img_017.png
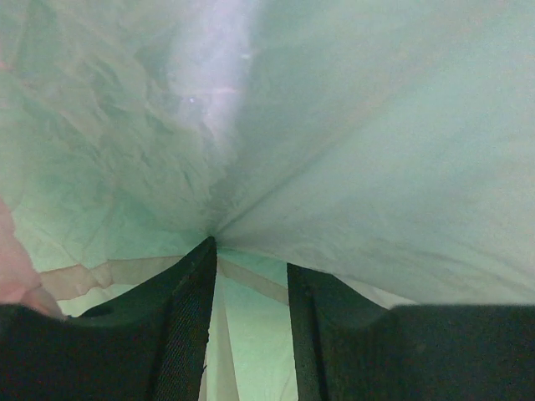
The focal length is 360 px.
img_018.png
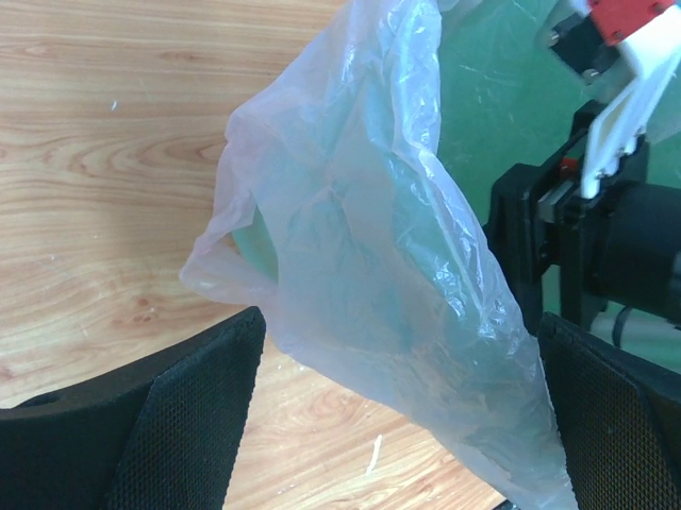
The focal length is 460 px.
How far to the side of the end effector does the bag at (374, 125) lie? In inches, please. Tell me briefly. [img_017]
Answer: Looks like 1.6 in right.
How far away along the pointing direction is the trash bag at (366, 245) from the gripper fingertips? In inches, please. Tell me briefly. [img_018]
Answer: 0.6 in along the approach axis.
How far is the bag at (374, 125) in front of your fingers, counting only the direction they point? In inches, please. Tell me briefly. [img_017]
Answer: 0.3 in or so.
